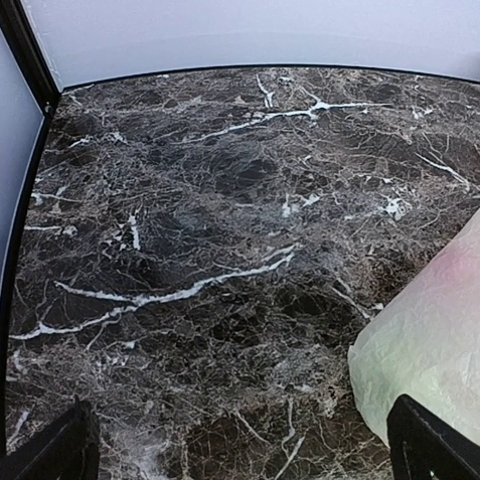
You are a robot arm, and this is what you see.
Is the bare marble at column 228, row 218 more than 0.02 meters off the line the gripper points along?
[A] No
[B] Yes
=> B
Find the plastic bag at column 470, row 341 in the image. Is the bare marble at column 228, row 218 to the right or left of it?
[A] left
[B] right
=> A
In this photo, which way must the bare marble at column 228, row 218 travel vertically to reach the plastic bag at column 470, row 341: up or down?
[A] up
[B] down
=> B
